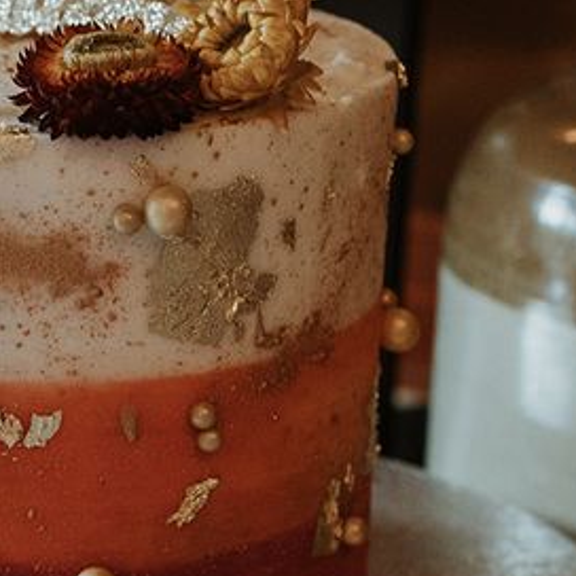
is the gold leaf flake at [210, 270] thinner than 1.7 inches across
Yes
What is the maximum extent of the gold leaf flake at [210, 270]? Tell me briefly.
1.6 inches.
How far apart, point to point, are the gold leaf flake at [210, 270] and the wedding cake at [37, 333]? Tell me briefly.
Roughly 1.7 inches.
